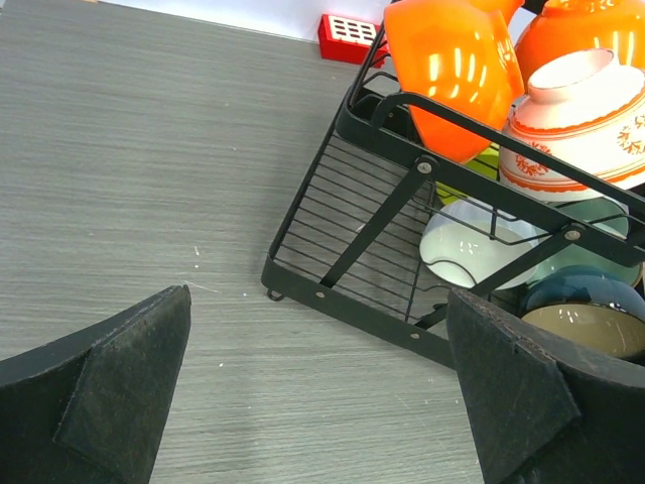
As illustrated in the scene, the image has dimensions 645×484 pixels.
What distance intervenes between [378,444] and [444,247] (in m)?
0.215

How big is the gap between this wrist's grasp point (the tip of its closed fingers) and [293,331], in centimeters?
29.0

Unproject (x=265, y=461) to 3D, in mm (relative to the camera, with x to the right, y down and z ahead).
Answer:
(-48, 186, 366)

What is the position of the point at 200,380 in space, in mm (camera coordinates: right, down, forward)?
(-108, 123, 383)

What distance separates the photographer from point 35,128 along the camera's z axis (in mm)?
462

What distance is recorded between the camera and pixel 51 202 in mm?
427

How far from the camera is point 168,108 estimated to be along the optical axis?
524 millimetres

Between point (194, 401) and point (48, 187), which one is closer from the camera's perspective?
point (194, 401)

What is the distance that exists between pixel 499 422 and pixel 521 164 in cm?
20.8

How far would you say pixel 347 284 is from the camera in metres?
0.471

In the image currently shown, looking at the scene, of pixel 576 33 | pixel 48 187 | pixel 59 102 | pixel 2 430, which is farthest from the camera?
pixel 59 102

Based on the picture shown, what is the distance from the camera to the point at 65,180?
441 mm

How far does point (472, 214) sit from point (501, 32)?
0.689 feet

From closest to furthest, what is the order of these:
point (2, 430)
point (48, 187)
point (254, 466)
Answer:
point (2, 430)
point (254, 466)
point (48, 187)

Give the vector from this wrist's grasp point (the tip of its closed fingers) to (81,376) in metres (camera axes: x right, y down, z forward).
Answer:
(-0.044, 0.007, -0.067)

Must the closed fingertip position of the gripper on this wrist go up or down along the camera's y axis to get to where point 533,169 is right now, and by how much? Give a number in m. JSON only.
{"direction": "up", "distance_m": 0.063}

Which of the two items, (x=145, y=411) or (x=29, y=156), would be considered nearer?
(x=145, y=411)

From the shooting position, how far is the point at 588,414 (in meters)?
0.069

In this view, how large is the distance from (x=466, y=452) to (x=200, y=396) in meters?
0.258

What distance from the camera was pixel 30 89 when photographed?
0.485 m

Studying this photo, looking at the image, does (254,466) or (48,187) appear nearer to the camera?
(254,466)

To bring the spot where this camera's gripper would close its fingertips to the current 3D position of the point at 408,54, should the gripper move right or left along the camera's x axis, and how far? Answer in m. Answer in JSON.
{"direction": "right", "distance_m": 0.049}

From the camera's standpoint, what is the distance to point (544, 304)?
1.392ft

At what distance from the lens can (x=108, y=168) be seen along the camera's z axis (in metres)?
0.462

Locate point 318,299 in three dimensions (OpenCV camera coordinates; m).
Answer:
(-0.003, 0.054, 0.404)

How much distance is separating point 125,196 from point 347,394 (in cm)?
30.1

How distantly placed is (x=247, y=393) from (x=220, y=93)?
37.4cm
